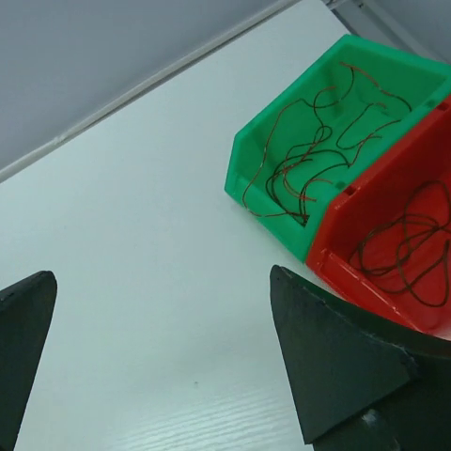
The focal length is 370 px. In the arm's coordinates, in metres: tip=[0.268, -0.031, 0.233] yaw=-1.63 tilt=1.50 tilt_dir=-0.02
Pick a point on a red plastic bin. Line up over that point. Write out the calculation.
Red plastic bin: pixel (434, 152)
Going straight down, the gripper lands at: (297, 382)
Error right in the image: about 0.149 m
Error up in the image: about 0.144 m
Image right, in the arm's axes = (cos(yaw), sin(yaw)) = (cos(-1.63), sin(-1.63)) = (-0.059, -0.998)
Image up, in the arm's axes = (-sin(yaw), cos(yaw)) = (0.998, -0.059)
Move = error right * image right + error up * image up = 0.149 * (-0.059, -0.998) + 0.144 * (0.998, -0.059) = (0.135, -0.157) m
Goal = tip + move = (0.268, -0.031) + (0.135, -0.157) = (0.403, -0.188) m
Length of the move = sqrt(0.135^2 + (-0.157)^2) = 0.207 m
Lined up already (within 0.02 m)? 0.207 >= 0.02, so no
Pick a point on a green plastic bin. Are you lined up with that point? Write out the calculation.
Green plastic bin: pixel (422, 82)
Going straight down, the gripper lands at: (297, 382)
Error right in the image: about 0.161 m
Error up in the image: about 0.202 m
Image right, in the arm's axes = (cos(yaw), sin(yaw)) = (cos(-1.63), sin(-1.63)) = (-0.059, -0.998)
Image up, in the arm's axes = (-sin(yaw), cos(yaw)) = (0.998, -0.059)
Move = error right * image right + error up * image up = 0.161 * (-0.059, -0.998) + 0.202 * (0.998, -0.059) = (0.192, -0.173) m
Goal = tip + move = (0.268, -0.031) + (0.192, -0.173) = (0.460, -0.204) m
Length of the move = sqrt(0.192^2 + (-0.173)^2) = 0.258 m
Lined up (within 0.02 m)? 0.258 >= 0.02, so no
